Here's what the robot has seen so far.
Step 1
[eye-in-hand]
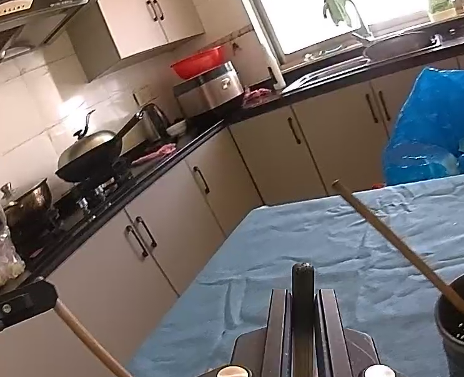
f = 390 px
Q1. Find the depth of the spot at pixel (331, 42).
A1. About 2.05 m

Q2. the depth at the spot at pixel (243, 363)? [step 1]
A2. About 0.09 m

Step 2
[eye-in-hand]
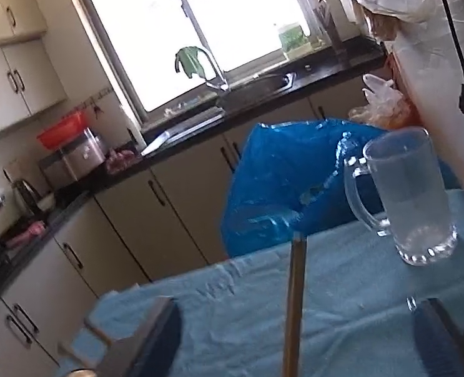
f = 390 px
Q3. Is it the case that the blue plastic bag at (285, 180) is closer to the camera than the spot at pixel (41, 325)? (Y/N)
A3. Y

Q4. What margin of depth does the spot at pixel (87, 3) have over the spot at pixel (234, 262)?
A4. About 1.40 m

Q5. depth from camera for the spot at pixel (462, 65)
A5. About 0.51 m

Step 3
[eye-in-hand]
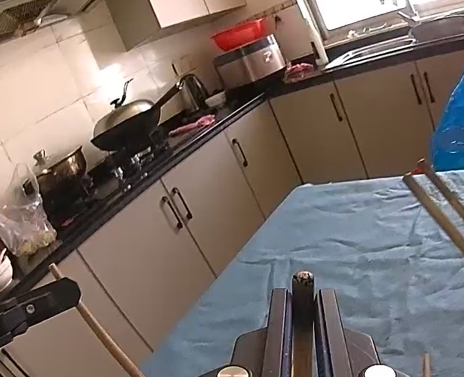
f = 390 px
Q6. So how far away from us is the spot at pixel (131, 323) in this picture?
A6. About 1.15 m

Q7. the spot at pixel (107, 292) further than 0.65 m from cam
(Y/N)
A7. Y

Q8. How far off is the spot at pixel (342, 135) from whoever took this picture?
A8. About 1.69 m

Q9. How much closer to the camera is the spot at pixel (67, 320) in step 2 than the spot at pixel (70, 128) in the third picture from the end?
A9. 0.42 m

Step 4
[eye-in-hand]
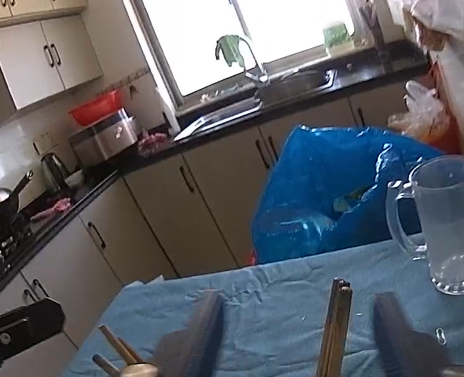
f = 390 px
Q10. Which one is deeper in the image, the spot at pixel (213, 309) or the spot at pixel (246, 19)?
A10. The spot at pixel (246, 19)

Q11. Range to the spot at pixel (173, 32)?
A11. About 2.12 m

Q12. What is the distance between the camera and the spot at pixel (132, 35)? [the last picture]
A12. About 2.08 m

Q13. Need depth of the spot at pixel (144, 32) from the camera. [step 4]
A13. About 2.14 m

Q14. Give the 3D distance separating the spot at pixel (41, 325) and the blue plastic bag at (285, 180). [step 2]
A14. About 1.05 m

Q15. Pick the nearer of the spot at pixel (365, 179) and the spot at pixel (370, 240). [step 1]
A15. The spot at pixel (370, 240)

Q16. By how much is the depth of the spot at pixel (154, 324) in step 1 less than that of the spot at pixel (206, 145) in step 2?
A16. 0.28 m

